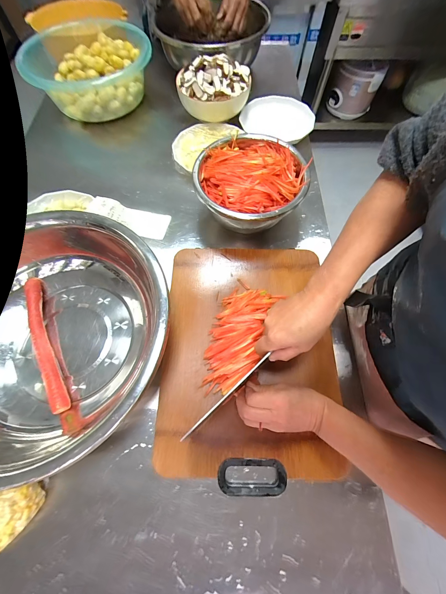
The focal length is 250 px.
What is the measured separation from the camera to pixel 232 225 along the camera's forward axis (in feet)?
1.729

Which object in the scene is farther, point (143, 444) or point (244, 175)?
point (244, 175)

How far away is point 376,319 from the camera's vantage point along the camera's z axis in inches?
13.75

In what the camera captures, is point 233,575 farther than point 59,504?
No

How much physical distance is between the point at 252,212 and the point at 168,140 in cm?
53.2

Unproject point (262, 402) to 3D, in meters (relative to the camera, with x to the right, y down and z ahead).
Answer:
(0.055, 0.145, 0.344)

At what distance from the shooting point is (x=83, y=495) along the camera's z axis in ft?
1.225

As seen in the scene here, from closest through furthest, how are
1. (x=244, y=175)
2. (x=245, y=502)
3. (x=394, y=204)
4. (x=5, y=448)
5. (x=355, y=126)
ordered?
(x=394, y=204) < (x=5, y=448) < (x=245, y=502) < (x=244, y=175) < (x=355, y=126)

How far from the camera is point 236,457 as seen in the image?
37.0 centimetres

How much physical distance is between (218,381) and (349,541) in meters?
0.288

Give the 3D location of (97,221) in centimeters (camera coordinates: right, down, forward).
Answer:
(-21.2, -12.8, 42.3)

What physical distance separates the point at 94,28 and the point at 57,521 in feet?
3.727

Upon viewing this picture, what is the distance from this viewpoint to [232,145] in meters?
0.539

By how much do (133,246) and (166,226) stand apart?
176mm

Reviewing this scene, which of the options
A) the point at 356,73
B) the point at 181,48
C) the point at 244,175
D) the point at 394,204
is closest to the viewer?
the point at 394,204

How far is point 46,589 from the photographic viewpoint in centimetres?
33.1

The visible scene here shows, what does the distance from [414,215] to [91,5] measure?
3.631ft

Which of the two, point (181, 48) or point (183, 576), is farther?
point (181, 48)

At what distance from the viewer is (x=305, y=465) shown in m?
0.367

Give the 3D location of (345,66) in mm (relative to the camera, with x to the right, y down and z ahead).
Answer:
(562, -1061, 1147)

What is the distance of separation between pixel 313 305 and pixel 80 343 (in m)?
0.410

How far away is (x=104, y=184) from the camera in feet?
2.068

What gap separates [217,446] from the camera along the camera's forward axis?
1.226ft
